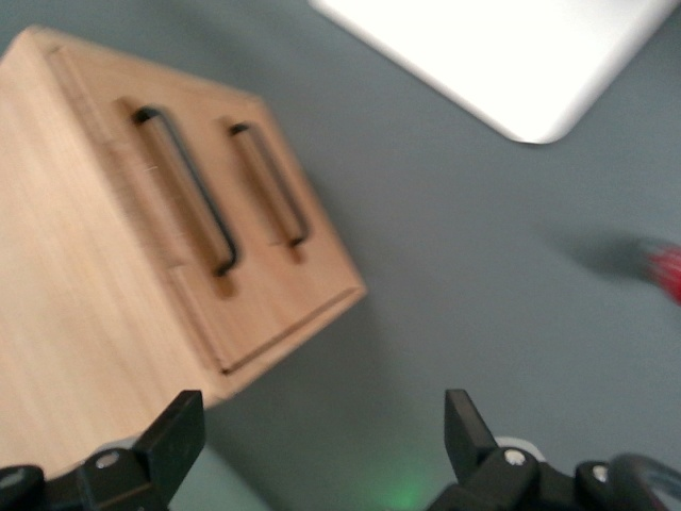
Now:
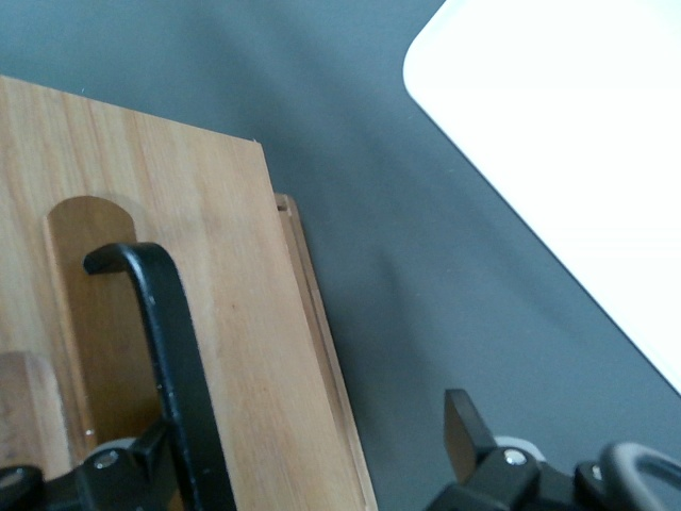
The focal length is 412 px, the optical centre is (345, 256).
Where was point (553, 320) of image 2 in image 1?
[429, 119]
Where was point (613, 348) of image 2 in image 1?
[461, 122]
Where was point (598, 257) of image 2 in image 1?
[442, 73]
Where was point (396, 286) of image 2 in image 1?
[336, 133]
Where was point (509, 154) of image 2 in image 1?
[383, 29]
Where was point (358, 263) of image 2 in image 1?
[309, 127]
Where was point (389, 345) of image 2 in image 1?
[341, 173]
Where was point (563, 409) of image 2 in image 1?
[446, 169]
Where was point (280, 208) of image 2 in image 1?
[249, 105]
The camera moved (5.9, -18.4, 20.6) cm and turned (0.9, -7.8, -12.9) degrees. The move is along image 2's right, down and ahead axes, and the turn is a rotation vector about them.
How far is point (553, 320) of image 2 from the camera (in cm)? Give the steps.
Match in image 1: (429, 119)
Lens distortion: small
Without the rotation = (429, 119) rotated by (-0.9, 7.8, 12.9) degrees = (518, 150)
Shift in y = 150 − 320 = -170 px
Pixels from centre = 150 − 256 = -106 px
Depth = (focal length × move down − pixels from centre × move ahead) ÷ shift = (412 × (-18.4) − (-106) × 20.6) ÷ (-170) = (-7580.8 − (-2183.6)) ÷ (-170) = -5397.2 ÷ (-170) = 31.7 cm
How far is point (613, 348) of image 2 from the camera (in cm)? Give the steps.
Match in image 1: (461, 122)
Lens distortion: small
Without the rotation = (461, 122) rotated by (-0.9, 7.8, 12.9) degrees = (552, 159)
Shift in y = 159 − 348 = -189 px
Pixels from centre = 159 − 256 = -97 px
Depth = (focal length × move down − pixels from centre × move ahead) ÷ shift = (412 × (-18.4) − (-97) × 20.6) ÷ (-189) = (-7580.8 − (-1998.2)) ÷ (-189) = -5582.6 ÷ (-189) = 29.5 cm
